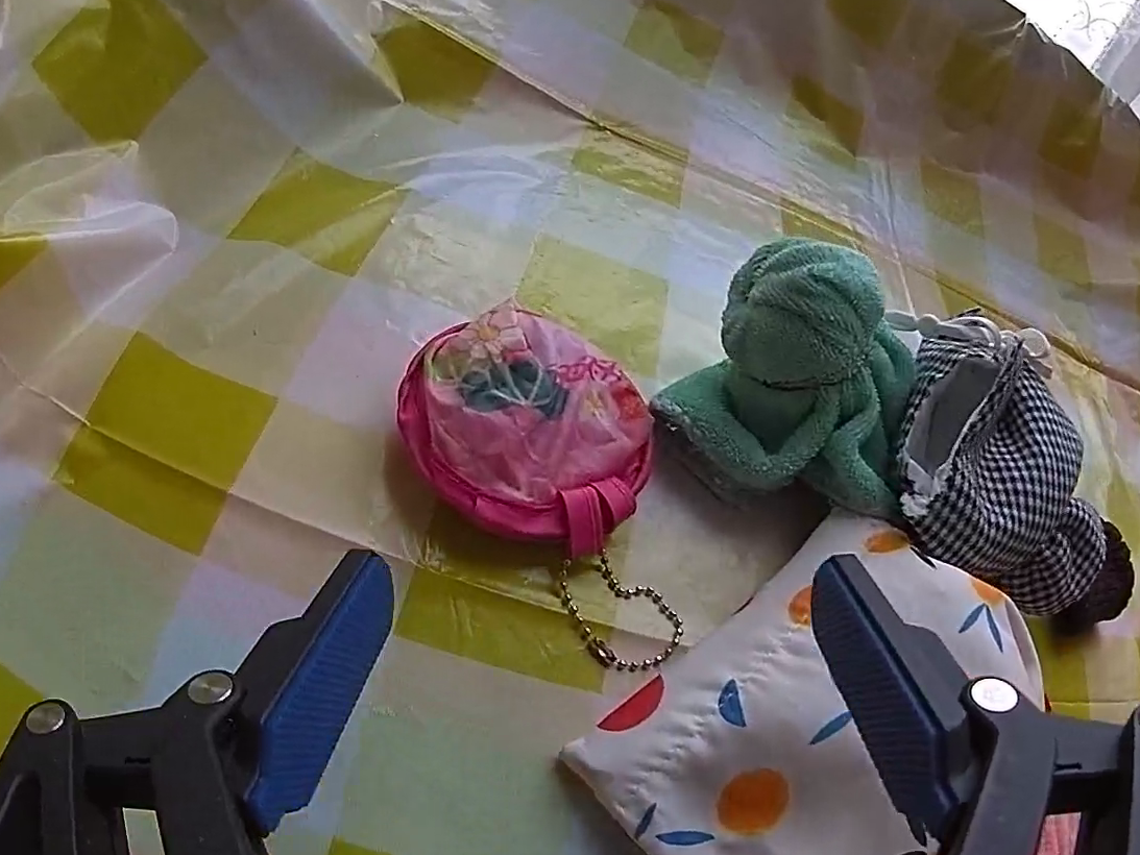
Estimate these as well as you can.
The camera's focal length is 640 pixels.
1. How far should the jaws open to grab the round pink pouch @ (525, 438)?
75 millimetres
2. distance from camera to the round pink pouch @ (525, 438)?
173 millimetres
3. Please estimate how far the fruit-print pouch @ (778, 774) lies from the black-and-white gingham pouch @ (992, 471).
122 millimetres
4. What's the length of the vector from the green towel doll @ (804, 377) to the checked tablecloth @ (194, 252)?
214 millimetres
